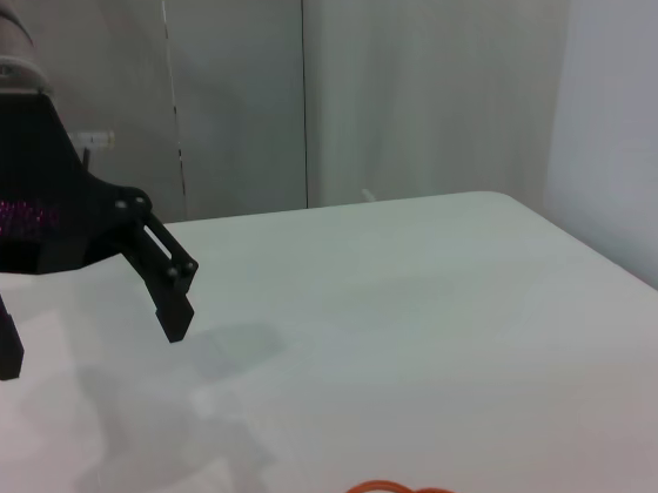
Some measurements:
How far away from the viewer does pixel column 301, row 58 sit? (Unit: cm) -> 157.6cm
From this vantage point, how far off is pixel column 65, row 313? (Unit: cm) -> 54.6cm
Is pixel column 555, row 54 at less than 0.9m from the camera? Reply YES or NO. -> YES
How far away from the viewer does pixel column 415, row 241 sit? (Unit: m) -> 0.687m
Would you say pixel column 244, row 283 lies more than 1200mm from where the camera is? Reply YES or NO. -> NO
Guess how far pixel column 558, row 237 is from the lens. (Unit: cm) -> 70.3cm
